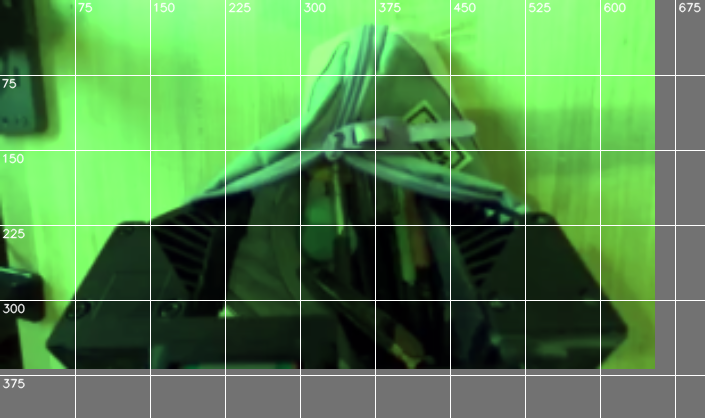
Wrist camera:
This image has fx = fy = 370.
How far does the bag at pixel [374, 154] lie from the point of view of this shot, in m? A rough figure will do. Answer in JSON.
{"result_m": 0.18}
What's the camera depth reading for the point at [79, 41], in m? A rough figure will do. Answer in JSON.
{"result_m": 0.30}
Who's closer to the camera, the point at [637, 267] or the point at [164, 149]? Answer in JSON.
{"result": "point at [637, 267]"}
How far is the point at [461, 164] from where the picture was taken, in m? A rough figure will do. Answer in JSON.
{"result_m": 0.19}
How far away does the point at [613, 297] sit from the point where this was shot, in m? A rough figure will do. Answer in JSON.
{"result_m": 0.21}
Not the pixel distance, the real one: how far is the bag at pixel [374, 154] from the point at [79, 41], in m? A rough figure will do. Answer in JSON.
{"result_m": 0.27}
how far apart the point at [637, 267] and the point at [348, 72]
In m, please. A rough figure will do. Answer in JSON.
{"result_m": 0.19}
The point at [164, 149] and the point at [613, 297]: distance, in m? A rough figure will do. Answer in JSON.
{"result_m": 0.31}
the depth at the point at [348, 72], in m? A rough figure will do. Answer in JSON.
{"result_m": 0.19}
